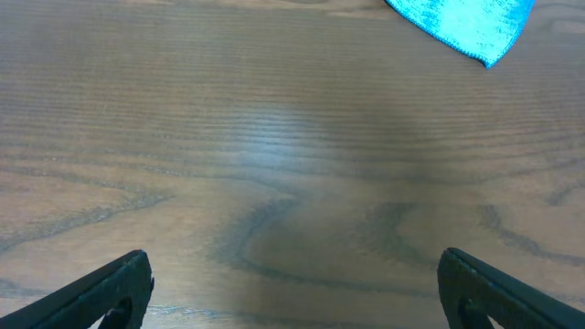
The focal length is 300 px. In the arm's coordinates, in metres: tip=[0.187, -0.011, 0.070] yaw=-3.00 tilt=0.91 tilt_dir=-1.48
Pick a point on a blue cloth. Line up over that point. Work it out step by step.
Blue cloth: pixel (478, 26)
Spot straight below the gripper: (279, 291)
Offset right in the picture: about 0.182 m
Offset up in the picture: about 0.233 m
Picture right, in the arm's axes = (cos(yaw), sin(yaw)) = (cos(-3.00), sin(-3.00)) = (-0.990, -0.141)
Picture up, in the arm's axes = (-sin(yaw), cos(yaw)) = (0.141, -0.990)
Move = offset right * picture right + offset up * picture up = 0.182 * (-0.990, -0.141) + 0.233 * (0.141, -0.990) = (-0.147, -0.256) m
Target = tip + move = (0.187, -0.011) + (-0.147, -0.256) = (0.040, -0.267) m
Distance to move = sqrt((-0.147)^2 + (-0.256)^2) = 0.295 m
Already lined up (within 0.02 m)? 0.295 >= 0.02, so no
